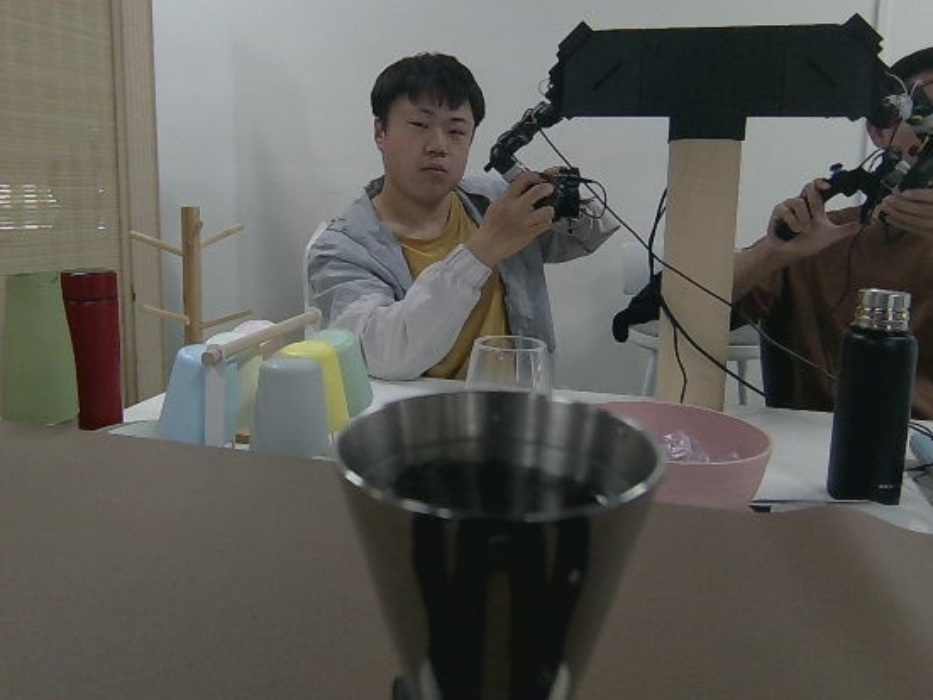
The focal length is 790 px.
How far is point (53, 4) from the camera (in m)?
1.638
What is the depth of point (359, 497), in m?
0.131
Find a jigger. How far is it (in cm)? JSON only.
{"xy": [498, 565], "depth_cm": 11.9}
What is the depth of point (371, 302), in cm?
132.5
